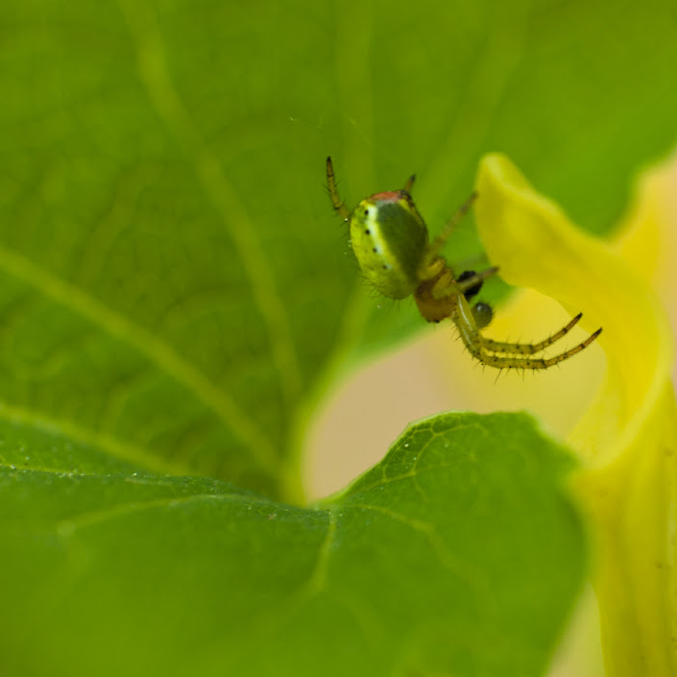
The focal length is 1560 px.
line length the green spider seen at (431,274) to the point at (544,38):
1.2 centimetres
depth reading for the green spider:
6.0 centimetres
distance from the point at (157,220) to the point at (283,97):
0.7 centimetres
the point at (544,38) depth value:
6.5 centimetres
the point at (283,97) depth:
6.2 centimetres
